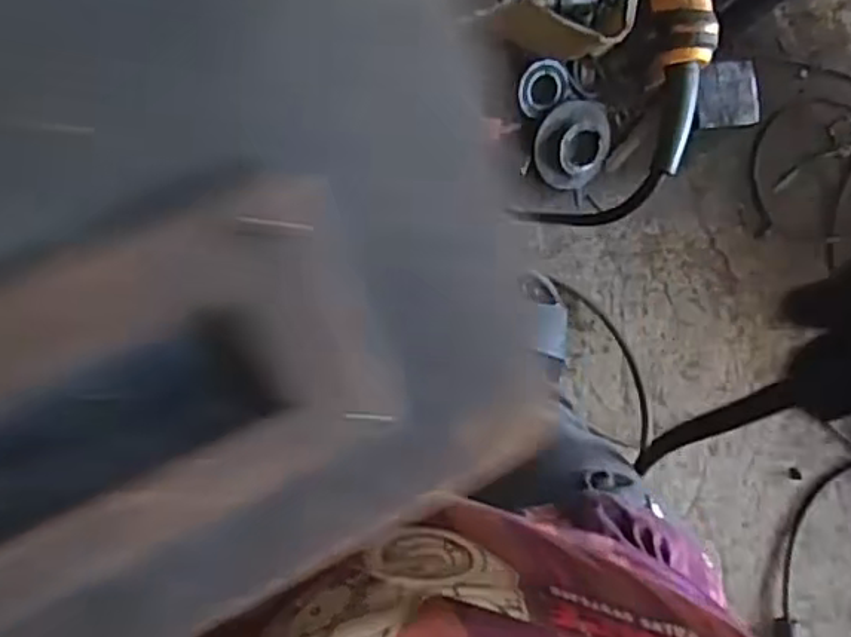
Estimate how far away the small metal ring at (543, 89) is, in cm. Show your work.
Opposite edges: (539, 59), (539, 119)
True size ≈ 9.0 cm
Size in pixels = 119 - 59 = 60 px
Focal length ≈ 830 px
Distance from the camera = focal length · true size / size in pixels = 830 · 9.0 / 60 = 124.5 cm
